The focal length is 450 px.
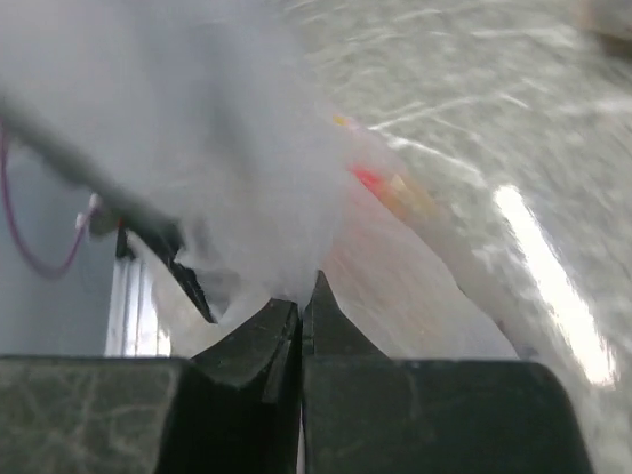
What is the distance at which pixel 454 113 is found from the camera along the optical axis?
0.389 meters

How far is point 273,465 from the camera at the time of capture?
6.8cm

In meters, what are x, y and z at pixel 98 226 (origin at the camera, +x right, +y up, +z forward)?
(-0.285, 0.014, 0.591)

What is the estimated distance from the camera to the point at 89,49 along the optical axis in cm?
11.0

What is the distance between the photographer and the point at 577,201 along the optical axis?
1.003 feet

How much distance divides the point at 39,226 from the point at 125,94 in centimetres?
62.0

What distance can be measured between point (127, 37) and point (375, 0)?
0.478 meters

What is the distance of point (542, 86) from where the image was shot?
0.357 m

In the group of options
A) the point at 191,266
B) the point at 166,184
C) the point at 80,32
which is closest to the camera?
the point at 80,32

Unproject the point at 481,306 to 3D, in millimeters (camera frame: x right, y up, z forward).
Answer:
(114, -48, 308)

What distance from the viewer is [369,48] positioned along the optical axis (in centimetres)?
48.2

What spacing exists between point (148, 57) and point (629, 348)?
0.945 ft

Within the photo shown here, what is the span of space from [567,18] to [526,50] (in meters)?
0.042

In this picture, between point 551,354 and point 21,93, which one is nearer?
point 21,93

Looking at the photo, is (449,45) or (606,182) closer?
(606,182)

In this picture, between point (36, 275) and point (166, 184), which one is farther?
point (36, 275)

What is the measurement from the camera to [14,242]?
609mm

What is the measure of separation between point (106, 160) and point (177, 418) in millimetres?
115

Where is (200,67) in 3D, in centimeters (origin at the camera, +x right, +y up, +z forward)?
(-3.4, 4.9, 12.9)

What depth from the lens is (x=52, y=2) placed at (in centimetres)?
10.6

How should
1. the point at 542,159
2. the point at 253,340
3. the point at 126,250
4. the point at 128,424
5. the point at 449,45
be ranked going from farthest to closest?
1. the point at 126,250
2. the point at 449,45
3. the point at 542,159
4. the point at 253,340
5. the point at 128,424

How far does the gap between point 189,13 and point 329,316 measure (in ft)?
0.292

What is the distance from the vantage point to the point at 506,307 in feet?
0.983
